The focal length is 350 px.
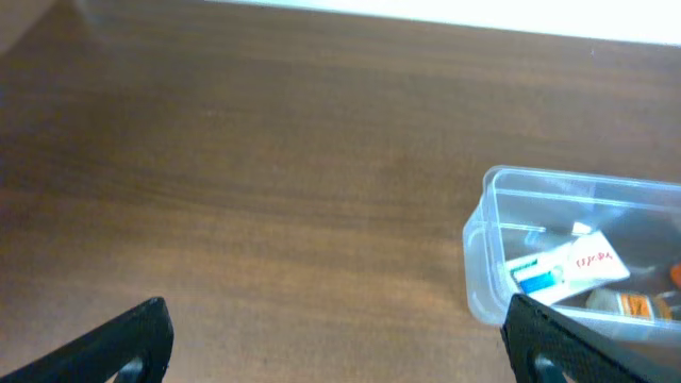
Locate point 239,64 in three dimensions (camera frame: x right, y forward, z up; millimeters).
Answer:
(-157, 527, 196)

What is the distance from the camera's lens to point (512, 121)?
1.601 feet

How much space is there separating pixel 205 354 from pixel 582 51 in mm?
712

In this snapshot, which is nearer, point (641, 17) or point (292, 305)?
point (292, 305)

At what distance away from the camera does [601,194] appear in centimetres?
33.2

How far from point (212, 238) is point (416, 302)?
8.93 inches

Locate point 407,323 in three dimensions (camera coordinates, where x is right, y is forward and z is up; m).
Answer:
(0.063, 0.338, -0.129)

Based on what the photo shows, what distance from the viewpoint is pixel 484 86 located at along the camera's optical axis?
0.525 meters

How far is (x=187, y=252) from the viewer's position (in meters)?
0.366

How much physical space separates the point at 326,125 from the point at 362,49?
0.175 meters

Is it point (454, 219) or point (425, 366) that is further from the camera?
point (454, 219)

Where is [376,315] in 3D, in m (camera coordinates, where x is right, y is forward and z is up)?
(0.033, 0.341, -0.122)

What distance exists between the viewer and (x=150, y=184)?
0.408 m

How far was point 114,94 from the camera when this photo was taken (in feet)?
1.585

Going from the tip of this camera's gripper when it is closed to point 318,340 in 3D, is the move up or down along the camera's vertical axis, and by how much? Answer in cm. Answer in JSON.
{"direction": "down", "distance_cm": 10.7}

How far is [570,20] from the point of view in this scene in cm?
58.7

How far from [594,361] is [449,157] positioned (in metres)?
0.403

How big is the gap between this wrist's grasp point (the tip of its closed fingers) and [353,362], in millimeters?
255

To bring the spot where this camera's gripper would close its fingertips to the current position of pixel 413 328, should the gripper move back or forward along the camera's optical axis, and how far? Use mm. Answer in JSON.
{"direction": "forward", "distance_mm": 241}

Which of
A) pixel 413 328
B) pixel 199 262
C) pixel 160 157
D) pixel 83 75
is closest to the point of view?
pixel 413 328

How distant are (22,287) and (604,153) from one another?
2.297 feet

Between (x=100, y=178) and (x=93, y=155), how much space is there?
3.9cm

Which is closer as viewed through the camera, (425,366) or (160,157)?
(425,366)

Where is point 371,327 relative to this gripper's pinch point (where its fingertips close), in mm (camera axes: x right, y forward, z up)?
(30, 240, -97)

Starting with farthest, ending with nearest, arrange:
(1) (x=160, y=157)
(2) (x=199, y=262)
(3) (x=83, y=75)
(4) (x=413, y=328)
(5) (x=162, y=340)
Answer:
(3) (x=83, y=75), (1) (x=160, y=157), (2) (x=199, y=262), (4) (x=413, y=328), (5) (x=162, y=340)

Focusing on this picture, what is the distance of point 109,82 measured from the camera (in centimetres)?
49.5

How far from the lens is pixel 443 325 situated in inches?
13.34
